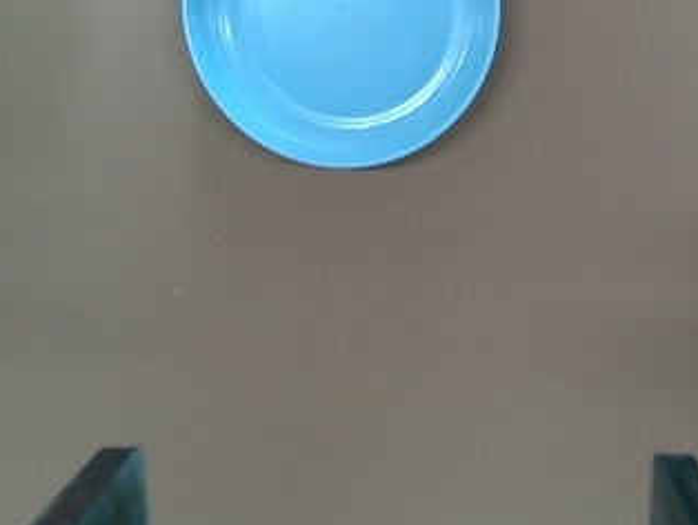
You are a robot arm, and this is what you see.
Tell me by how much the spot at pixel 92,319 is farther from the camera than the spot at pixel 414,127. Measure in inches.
The spot at pixel 92,319 is 3.3 inches farther back.
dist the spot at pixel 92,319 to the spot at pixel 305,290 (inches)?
6.0 inches
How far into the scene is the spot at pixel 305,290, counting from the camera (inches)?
Somewhere near 23.9 inches.
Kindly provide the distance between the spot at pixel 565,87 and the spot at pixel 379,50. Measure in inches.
Best guess: 4.9 inches.
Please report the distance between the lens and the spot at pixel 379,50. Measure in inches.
Close to 21.7 inches.
